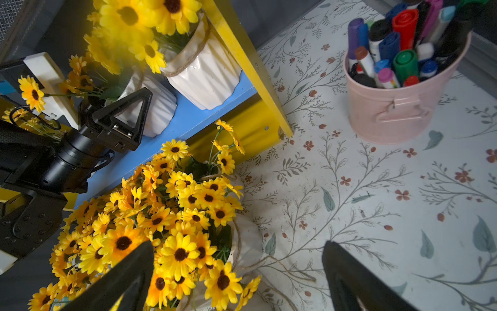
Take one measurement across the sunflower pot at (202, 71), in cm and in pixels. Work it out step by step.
Actual span ≈ 7.7 cm
Edges: (184, 47), (234, 89)
Apparent span = √((234 - 184)² + (89 - 47)²) = 65 px
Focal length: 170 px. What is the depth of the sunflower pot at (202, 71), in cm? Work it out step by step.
Distance from the camera = focal length · actual span / apparent span = 170 · 7.7 / 65 = 20.1 cm
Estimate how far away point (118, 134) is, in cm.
25.0
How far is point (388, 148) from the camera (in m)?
0.245
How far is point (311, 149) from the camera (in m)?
0.305
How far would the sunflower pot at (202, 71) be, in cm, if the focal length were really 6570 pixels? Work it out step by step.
Distance from the camera = focal length · actual span / apparent span = 6570 · 7.7 / 65 = 778.3 cm
